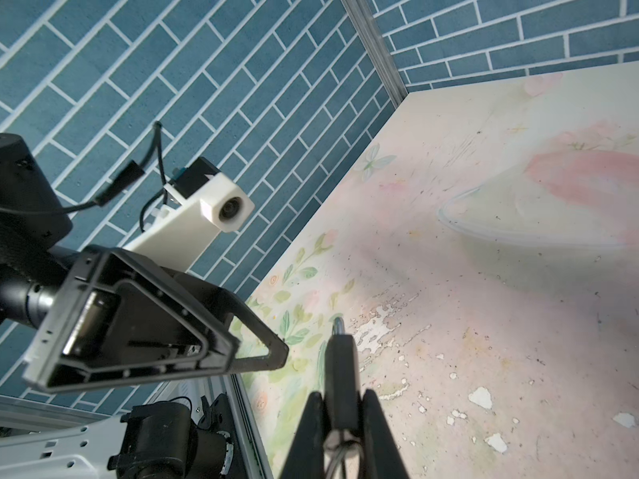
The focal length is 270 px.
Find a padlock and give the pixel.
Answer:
[341,364]

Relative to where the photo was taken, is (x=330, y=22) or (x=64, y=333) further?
(x=330, y=22)

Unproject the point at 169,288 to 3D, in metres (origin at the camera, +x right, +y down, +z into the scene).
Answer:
(-0.066, 0.021, 0.125)

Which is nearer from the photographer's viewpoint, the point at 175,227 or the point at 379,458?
the point at 379,458

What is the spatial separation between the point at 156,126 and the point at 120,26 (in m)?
0.19

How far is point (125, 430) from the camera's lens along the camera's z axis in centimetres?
33.1

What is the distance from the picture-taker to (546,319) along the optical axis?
250 mm

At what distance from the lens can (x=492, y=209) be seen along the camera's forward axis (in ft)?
1.17

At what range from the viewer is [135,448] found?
1.039 ft

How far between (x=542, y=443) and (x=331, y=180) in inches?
24.17

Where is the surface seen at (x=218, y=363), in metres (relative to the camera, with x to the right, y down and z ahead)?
(-0.045, 0.053, 0.125)

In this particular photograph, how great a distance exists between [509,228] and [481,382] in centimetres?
18.1

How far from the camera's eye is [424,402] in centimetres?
28.3

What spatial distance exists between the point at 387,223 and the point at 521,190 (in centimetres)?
20.0

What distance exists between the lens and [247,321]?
19.8cm

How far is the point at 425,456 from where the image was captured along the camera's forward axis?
0.26 meters

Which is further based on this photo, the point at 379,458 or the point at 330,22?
the point at 330,22

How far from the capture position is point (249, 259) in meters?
0.68
